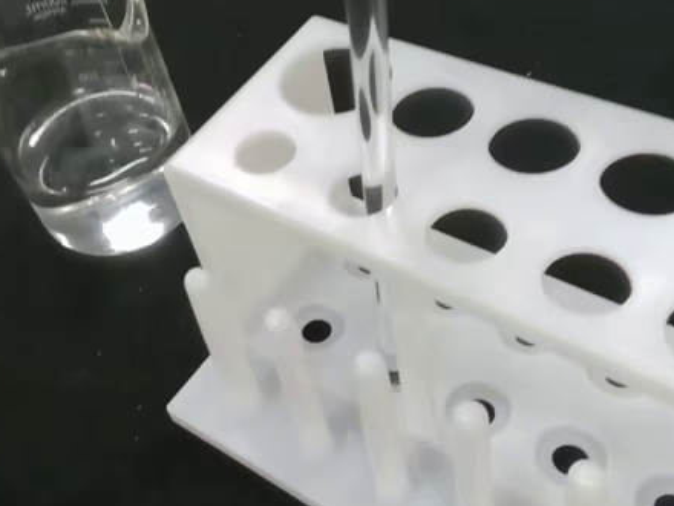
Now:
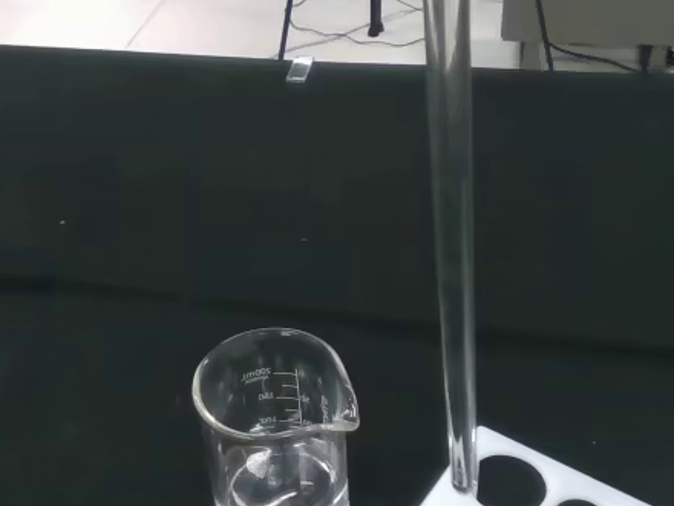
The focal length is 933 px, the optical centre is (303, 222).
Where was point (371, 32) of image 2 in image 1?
out of view
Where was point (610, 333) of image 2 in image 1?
out of view
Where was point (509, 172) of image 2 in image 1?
out of view
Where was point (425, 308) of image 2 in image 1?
out of view
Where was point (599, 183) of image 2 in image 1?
out of view
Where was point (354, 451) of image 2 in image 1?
hidden
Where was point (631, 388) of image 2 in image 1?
[582, 5]
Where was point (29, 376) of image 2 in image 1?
out of view
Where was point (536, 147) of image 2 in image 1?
out of view
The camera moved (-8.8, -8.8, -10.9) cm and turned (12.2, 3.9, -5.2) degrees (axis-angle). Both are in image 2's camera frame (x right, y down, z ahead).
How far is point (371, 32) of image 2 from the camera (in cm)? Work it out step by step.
In image 1: out of view, so can't triangulate
Estimated depth ≈ 261.3 cm
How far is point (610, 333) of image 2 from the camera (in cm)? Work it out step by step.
In image 1: out of view, so can't triangulate
Estimated depth ≈ 55.9 cm
